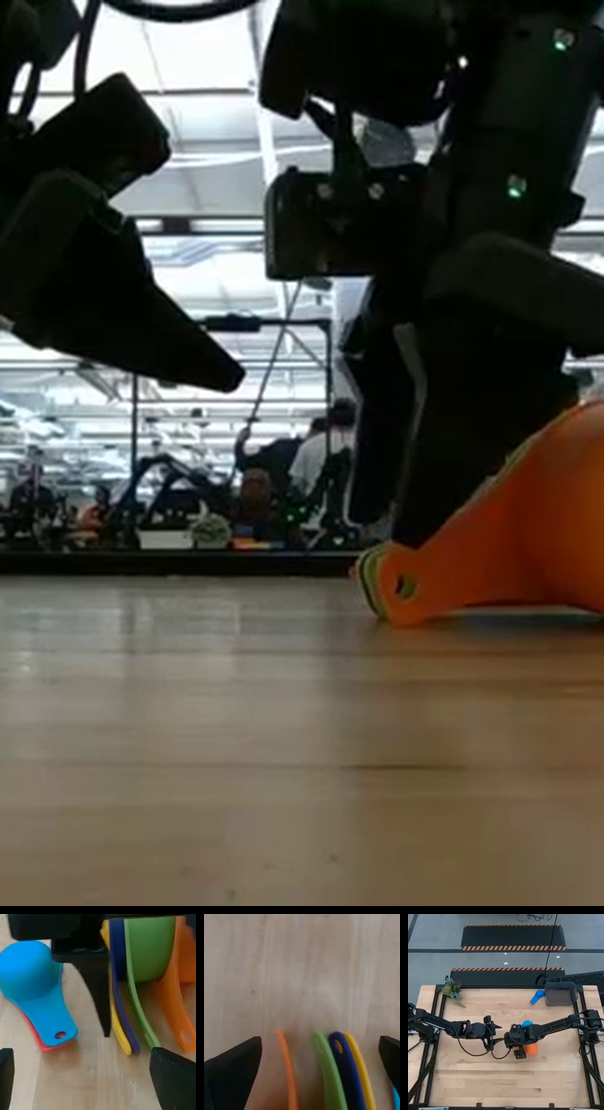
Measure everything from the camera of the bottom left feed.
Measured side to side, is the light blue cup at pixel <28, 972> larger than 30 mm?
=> yes
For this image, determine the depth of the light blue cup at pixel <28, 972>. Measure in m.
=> 0.251 m
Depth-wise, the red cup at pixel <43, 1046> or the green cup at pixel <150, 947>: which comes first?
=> the green cup
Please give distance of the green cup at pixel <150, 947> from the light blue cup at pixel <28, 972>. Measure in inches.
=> 4.3 in
